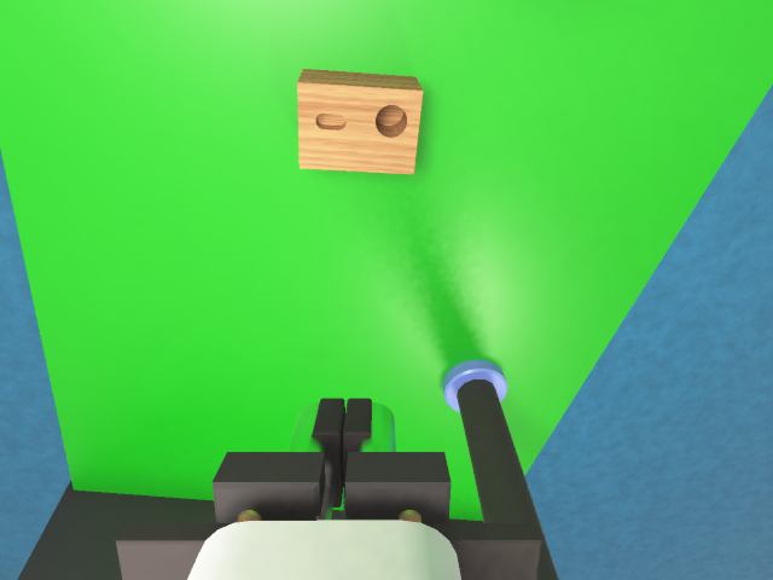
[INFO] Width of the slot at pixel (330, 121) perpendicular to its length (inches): 0.5 inches
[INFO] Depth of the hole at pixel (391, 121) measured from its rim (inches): 1.4 inches
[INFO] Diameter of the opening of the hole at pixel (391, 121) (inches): 1.1 inches
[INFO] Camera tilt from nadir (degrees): 35 degrees
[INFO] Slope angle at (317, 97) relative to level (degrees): 0 degrees
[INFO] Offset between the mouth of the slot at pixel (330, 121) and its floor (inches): 0.5 inches
